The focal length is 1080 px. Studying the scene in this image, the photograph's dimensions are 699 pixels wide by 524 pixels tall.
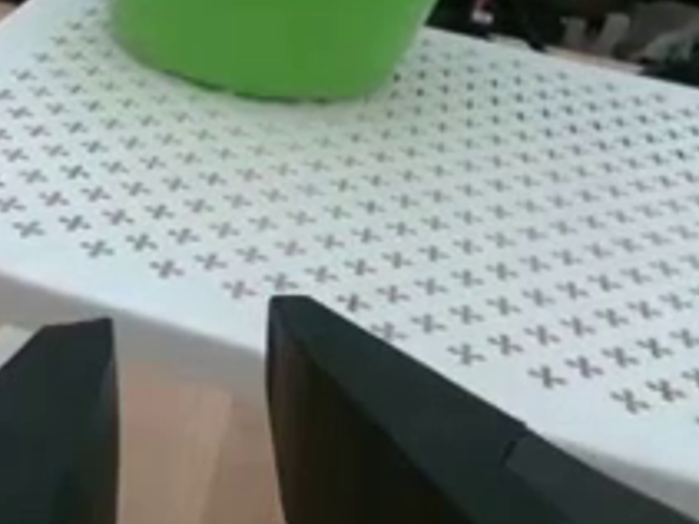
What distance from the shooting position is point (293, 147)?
29.0 centimetres

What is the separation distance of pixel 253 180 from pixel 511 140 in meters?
0.093

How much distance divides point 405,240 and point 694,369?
0.207 feet

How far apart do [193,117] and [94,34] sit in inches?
2.27

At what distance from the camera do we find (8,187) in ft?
0.750

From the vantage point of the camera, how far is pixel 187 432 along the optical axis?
441 millimetres

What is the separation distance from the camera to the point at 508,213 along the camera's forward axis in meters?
0.285

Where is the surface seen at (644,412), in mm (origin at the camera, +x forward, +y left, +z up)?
(224, -53, -27)

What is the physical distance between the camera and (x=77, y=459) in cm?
7.2

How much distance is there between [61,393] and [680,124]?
314mm

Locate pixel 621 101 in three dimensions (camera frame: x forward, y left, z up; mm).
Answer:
(374, -84, 53)

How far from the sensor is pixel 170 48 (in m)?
0.312

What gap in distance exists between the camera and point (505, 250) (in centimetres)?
26.8

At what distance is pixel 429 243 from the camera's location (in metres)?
0.260

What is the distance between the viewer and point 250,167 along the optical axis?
271 mm

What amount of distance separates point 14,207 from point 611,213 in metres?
0.155

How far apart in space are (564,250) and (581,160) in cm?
5.9

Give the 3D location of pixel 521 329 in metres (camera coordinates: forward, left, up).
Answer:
(0.239, -0.033, -0.013)
